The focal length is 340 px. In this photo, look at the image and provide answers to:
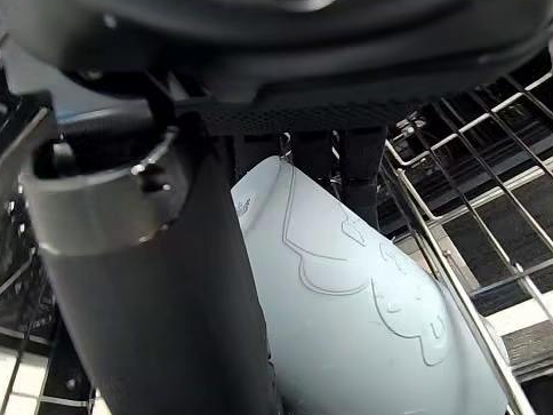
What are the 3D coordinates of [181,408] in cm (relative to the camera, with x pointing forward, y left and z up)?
(6.5, 1.9, -3.9)

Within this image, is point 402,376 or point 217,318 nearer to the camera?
point 217,318

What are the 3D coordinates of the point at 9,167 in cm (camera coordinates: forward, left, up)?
(18.5, 14.3, 2.1)

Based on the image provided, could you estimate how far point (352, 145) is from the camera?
0.135 meters

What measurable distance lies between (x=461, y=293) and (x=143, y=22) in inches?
5.11

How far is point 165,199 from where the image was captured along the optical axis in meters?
0.052

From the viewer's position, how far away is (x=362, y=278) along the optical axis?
0.103 meters

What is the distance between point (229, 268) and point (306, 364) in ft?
0.167

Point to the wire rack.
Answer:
(505, 269)

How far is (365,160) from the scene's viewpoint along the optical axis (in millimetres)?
139

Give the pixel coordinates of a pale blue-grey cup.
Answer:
(369, 336)

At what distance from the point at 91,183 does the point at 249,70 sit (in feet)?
0.090

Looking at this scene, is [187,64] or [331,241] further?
[331,241]

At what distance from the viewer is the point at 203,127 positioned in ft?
0.193

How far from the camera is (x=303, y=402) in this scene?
0.102 metres

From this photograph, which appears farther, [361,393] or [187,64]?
[361,393]

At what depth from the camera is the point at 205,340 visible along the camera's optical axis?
0.063 meters

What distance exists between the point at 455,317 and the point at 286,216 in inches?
2.69

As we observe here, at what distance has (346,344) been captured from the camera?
99 mm
